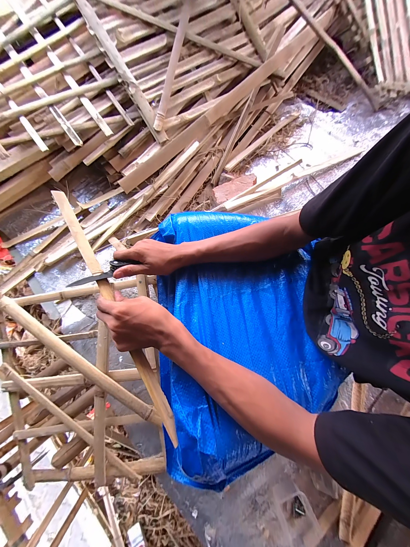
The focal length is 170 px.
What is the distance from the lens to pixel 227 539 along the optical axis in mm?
431

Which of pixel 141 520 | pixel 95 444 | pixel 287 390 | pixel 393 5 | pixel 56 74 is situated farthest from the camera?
pixel 141 520

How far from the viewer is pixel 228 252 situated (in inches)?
14.62

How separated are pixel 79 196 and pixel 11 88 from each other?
302 millimetres

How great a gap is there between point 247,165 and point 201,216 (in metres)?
0.357

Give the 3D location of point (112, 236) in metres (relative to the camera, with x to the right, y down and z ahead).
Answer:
(-0.317, -0.126, 0.595)

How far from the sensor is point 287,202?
0.588m

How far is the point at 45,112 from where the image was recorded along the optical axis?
534 millimetres

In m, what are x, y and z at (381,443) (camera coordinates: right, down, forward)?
(0.188, 0.181, 0.186)

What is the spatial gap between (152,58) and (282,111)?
479 millimetres

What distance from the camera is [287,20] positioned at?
2.011 feet

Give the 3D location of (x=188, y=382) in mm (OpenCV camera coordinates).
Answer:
(-29, 189, 300)

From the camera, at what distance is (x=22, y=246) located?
60.6cm

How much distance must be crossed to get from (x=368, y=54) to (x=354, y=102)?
142 millimetres

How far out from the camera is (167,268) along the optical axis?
0.360m

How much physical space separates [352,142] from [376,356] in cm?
74.1

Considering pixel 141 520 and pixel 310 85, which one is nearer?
pixel 310 85

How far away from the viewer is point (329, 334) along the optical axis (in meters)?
0.324

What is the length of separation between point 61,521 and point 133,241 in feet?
8.045

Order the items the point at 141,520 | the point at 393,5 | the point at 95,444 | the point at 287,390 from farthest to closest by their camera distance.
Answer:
the point at 141,520, the point at 393,5, the point at 95,444, the point at 287,390

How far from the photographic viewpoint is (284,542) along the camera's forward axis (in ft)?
1.401

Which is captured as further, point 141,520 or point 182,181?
point 141,520

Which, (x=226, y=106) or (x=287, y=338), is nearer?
(x=287, y=338)
